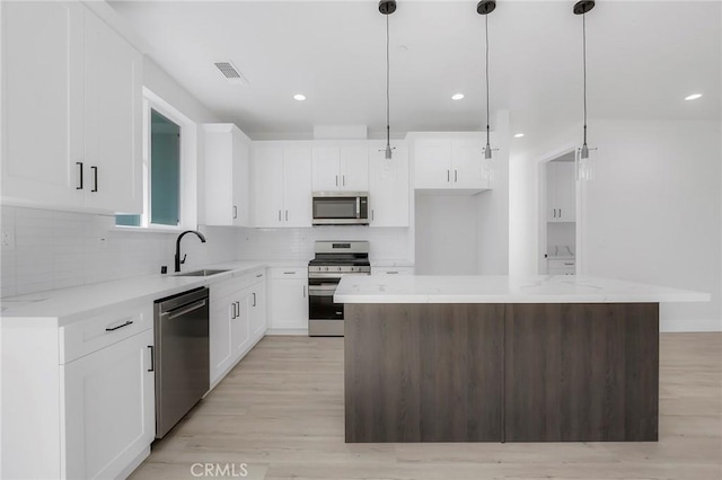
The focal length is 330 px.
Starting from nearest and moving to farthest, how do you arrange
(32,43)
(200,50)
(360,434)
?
(32,43) → (360,434) → (200,50)

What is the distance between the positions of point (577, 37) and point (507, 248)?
2.23m

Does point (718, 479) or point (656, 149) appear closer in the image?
point (718, 479)

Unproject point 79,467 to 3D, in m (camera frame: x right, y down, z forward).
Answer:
(-1.19, 0.96, 1.39)

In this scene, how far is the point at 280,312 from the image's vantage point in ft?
13.9

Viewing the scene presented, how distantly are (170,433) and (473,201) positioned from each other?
4.36 meters

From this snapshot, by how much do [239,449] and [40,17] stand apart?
2.45 metres

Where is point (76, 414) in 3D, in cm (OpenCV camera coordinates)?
(-119, 73, 138)

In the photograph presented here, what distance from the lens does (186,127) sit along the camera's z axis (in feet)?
11.8

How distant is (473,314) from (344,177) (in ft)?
9.34

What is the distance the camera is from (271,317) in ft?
13.9

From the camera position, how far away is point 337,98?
3.57 metres

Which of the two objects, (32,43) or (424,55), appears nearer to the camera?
(32,43)

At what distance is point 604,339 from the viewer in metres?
2.00

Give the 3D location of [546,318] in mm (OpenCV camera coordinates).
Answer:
(1124, 475, 2000)

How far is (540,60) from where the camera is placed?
282 centimetres

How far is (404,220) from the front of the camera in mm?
4398

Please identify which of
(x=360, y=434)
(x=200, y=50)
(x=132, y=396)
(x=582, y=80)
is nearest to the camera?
(x=132, y=396)

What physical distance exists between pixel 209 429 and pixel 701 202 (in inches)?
242

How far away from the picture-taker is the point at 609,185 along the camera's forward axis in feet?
14.2

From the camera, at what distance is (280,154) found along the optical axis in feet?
14.5

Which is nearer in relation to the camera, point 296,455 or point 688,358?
point 296,455

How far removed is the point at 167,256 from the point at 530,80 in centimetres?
388
